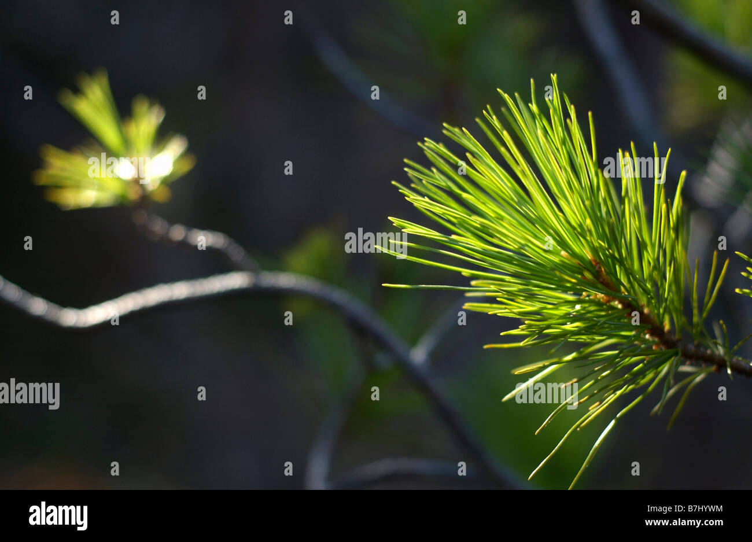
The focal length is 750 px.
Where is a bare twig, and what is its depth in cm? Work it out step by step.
Position in the image: (193, 238)
Edges: (133, 216), (258, 265)
Span in pixels = sqrt((258 - 133)^2 + (265 - 216)^2) = 134 px
True span ≈ 6.5 cm
Distance from the camera = focal length * true span / span in pixels = 750 * 6.5 / 134 = 36.4 cm
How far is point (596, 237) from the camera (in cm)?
23.2
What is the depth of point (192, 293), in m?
0.340
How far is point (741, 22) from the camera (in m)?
0.462
